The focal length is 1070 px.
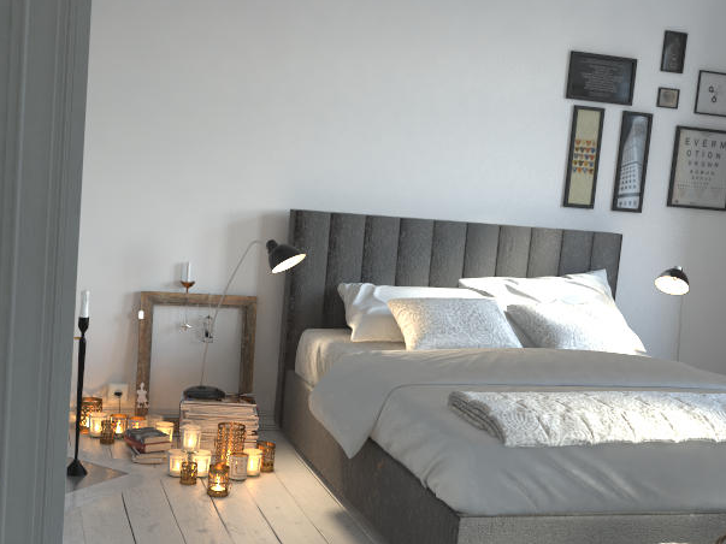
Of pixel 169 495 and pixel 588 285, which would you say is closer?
pixel 169 495

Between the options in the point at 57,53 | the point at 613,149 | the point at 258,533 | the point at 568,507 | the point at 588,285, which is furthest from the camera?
the point at 613,149

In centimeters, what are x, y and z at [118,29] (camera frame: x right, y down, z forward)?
(-105, -105, 463)

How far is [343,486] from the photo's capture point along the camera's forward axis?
12.9 ft

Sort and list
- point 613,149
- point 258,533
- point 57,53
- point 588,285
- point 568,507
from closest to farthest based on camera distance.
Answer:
point 57,53 < point 568,507 < point 258,533 < point 588,285 < point 613,149

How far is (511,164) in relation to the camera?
5.26 meters

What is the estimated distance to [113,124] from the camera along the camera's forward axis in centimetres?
467

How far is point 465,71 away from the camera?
513cm

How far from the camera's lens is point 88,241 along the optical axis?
4.69 meters

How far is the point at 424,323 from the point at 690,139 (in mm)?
2084

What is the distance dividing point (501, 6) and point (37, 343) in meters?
4.43

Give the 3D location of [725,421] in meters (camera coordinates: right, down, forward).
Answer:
(1.11, 0.46, 3.26)

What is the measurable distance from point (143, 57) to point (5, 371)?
3824 millimetres

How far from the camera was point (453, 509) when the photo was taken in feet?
9.87

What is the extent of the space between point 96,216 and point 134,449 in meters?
1.06

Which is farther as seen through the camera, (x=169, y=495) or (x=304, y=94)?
(x=304, y=94)

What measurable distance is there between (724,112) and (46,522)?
514cm

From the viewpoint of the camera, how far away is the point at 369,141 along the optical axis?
5.03m

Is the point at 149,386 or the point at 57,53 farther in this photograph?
the point at 149,386

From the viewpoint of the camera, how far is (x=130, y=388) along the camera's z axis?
4823 millimetres

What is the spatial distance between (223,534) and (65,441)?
259 cm

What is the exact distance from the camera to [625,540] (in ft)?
10.2

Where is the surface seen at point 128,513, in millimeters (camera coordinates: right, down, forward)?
(-815, 838, 3673)
